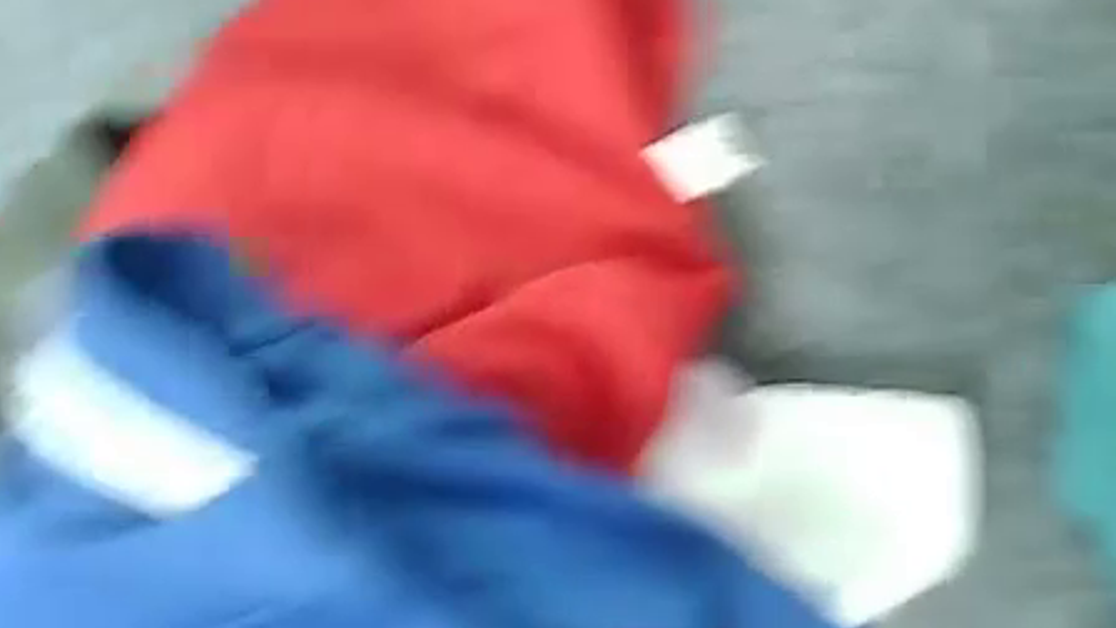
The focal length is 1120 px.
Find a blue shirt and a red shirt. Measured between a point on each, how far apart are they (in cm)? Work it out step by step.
Blue shirt: at (232, 626), depth: about 17.6 cm
Red shirt: at (459, 125), depth: about 24.0 cm
Difference in the image plane: about 10.0 cm
Depth difference = 24.0 - 17.6 = 6.4 cm
Straight-line distance = sqrt(difference in the image plane^2 + depth difference^2) = sqrt(10.0^2 + 6.4^2) = 11.9 cm
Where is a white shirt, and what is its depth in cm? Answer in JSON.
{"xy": [830, 462], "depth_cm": 22.9}
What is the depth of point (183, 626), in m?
0.177
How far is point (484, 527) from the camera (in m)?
0.183
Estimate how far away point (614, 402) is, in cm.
21.3
